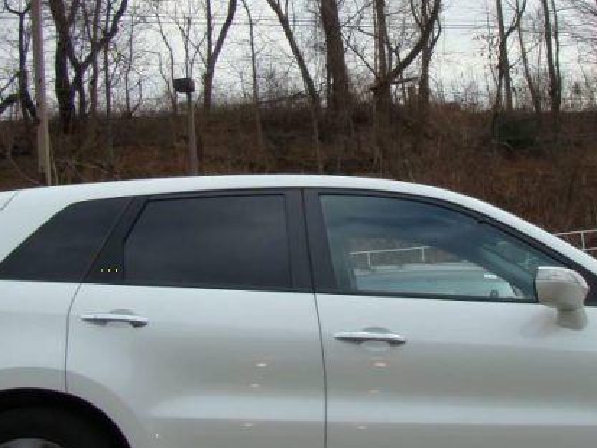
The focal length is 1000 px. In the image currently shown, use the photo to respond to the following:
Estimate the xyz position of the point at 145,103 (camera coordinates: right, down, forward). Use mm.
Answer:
(-6718, -5336, 44894)

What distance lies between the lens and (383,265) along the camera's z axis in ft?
15.1

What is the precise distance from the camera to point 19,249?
4739 mm

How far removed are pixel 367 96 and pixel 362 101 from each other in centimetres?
47

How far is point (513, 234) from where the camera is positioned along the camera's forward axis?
453cm

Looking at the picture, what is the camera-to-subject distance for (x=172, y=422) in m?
4.33

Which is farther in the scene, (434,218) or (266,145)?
(266,145)

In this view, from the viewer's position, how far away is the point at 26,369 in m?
4.43

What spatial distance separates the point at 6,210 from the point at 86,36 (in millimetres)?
34814

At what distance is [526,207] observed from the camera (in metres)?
35.1

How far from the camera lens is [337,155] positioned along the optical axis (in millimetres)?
40027

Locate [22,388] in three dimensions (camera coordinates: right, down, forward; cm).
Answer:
(-118, 70, 445)

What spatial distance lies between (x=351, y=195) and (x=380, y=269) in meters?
0.39

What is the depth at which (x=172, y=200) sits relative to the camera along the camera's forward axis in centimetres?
478

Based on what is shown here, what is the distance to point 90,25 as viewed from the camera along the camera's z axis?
3793 cm

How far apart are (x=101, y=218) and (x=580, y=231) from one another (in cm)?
2930

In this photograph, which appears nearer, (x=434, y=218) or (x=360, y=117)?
(x=434, y=218)

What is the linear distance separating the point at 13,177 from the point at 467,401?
128 feet

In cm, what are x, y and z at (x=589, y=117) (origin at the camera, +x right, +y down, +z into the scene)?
(1282, -469, 4327)

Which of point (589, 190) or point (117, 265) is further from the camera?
point (589, 190)

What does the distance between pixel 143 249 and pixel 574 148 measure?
36989mm
